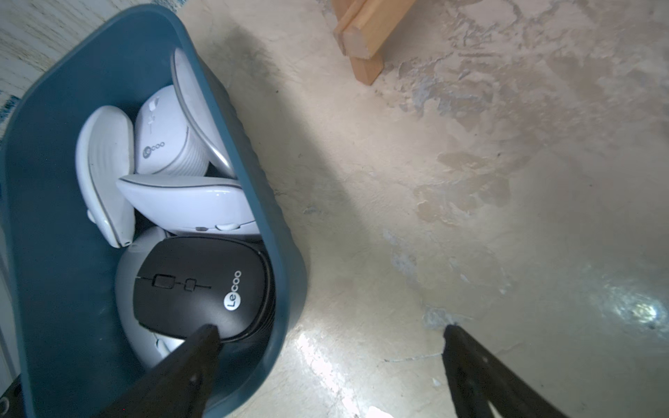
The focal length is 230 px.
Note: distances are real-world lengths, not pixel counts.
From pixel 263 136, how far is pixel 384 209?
0.12 metres

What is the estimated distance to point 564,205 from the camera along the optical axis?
0.14 metres

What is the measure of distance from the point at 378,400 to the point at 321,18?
27.7 cm

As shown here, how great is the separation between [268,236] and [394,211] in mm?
93

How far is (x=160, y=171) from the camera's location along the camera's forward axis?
171 mm

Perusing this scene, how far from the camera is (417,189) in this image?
0.536 ft

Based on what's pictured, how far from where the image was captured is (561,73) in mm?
156

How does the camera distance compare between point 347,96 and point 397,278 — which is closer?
point 397,278

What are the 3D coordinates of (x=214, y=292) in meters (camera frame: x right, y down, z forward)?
(-0.067, 0.047, 0.136)

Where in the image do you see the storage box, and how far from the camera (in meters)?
(58,253), 0.170 meters

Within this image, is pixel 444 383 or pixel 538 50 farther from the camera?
pixel 538 50

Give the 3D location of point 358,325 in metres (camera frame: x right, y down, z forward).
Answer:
(0.018, 0.074, 0.157)

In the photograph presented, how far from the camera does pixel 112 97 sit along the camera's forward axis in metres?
0.19

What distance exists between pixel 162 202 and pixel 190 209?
0.02m

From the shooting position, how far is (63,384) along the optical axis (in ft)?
0.48

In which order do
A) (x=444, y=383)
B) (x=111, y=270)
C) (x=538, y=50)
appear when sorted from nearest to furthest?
(x=444, y=383)
(x=538, y=50)
(x=111, y=270)

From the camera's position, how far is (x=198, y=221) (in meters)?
0.15

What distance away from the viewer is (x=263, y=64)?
212 millimetres
